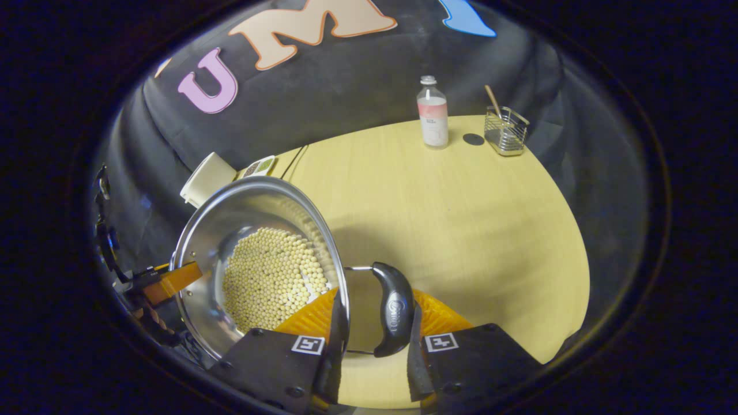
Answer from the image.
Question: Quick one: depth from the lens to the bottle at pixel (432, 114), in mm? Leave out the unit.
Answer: 274

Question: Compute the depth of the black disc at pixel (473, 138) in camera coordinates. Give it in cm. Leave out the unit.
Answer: 33

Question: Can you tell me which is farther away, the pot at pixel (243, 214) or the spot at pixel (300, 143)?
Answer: spot at pixel (300, 143)

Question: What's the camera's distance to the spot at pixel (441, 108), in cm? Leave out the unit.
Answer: 26

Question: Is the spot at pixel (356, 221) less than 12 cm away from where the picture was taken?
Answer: no

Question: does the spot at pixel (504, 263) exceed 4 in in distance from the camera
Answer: yes

